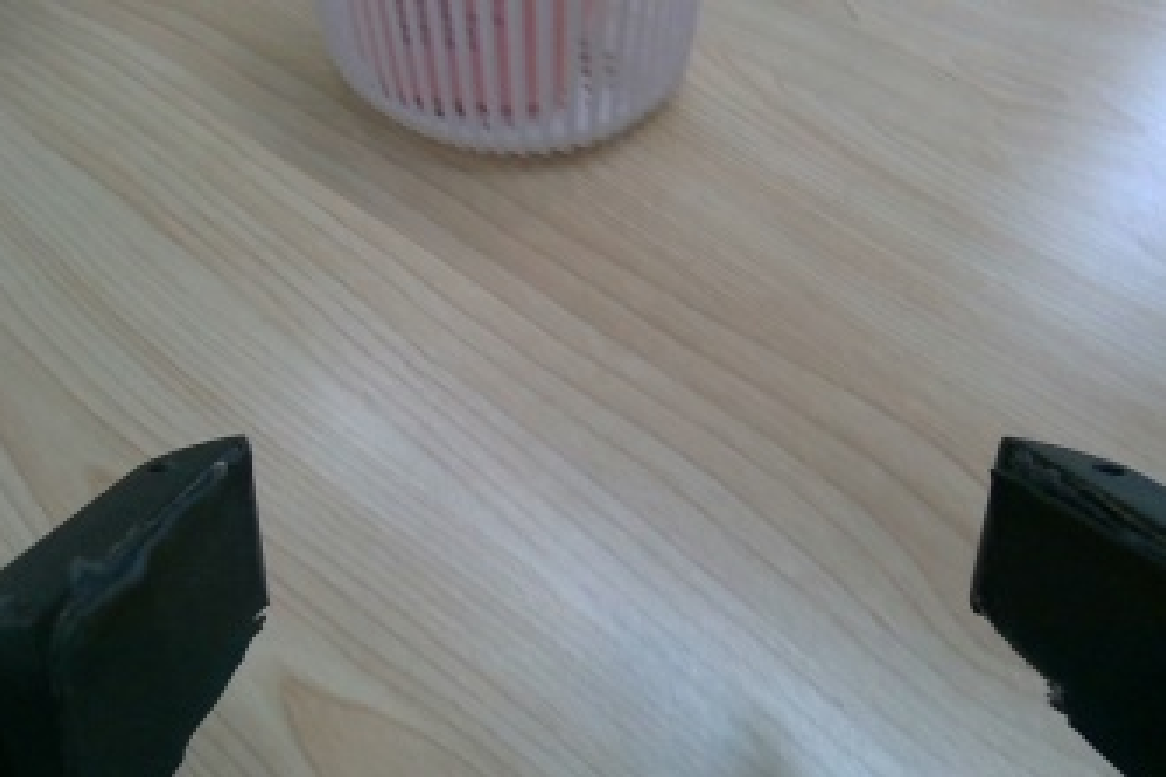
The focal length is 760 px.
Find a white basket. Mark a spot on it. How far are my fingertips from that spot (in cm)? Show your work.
Where the fingertips would meet: pixel (608, 463), depth ≈ 11.2 cm
White basket: pixel (568, 68), depth ≈ 20.3 cm
Forward = object depth − fingertip depth = 20.3 − 11.2 = 9.1 cm
Right of the fingertips ≈ -0.3 cm
Down from the fingertips ≈ -10.0 cm
Distance = √(forward² + right² + down²) = √(9.1² + (-0.3)² + (-10.0)²) = 13.5 cm
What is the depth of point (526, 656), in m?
0.152
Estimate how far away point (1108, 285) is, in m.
0.199
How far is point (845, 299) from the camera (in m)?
0.200
